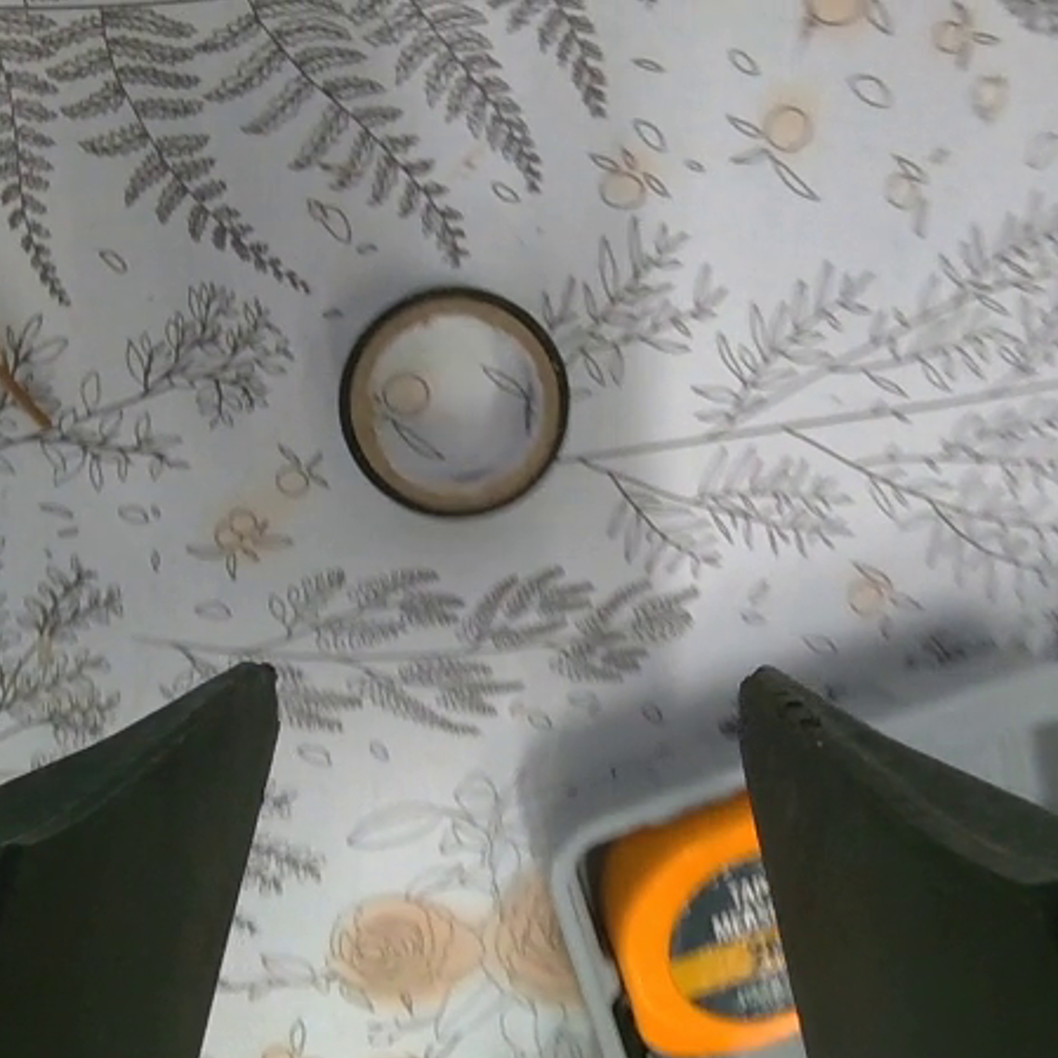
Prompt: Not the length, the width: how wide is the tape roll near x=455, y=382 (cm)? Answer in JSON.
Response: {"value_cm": 4.2}

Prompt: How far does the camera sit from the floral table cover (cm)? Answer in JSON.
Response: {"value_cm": 18.2}

